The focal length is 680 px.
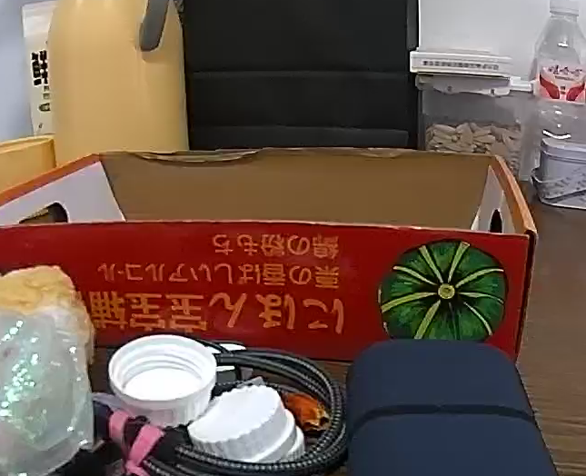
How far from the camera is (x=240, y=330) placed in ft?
1.093

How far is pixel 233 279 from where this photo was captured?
32.3cm

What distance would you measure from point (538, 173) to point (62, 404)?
616 mm

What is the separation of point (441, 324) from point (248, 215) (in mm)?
273

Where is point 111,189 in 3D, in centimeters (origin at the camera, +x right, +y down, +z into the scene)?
(-15.5, -4.6, 57.1)

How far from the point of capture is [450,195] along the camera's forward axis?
0.515 m

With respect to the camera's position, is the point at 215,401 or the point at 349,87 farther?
the point at 349,87

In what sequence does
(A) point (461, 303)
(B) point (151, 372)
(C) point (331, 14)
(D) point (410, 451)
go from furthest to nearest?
(C) point (331, 14), (A) point (461, 303), (B) point (151, 372), (D) point (410, 451)

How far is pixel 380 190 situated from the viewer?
526 millimetres

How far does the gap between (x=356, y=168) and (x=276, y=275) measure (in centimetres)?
22.7

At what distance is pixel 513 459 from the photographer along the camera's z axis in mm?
202

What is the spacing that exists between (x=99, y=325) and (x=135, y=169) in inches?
9.47

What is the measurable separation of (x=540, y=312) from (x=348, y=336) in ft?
0.466

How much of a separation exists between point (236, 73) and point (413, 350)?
534 mm

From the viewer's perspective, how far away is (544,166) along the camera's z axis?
0.662 meters

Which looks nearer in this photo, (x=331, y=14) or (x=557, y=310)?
(x=557, y=310)

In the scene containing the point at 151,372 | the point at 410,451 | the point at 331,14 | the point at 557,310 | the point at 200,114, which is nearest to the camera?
the point at 410,451

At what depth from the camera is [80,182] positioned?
529 mm

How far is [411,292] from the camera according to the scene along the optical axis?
0.307m

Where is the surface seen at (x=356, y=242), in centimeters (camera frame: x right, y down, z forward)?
(2.8, 0.2, 30.5)

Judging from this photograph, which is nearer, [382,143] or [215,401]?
[215,401]

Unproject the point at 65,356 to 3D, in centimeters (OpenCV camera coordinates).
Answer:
(-7.3, 3.5, 20.7)

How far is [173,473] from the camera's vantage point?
0.220 metres
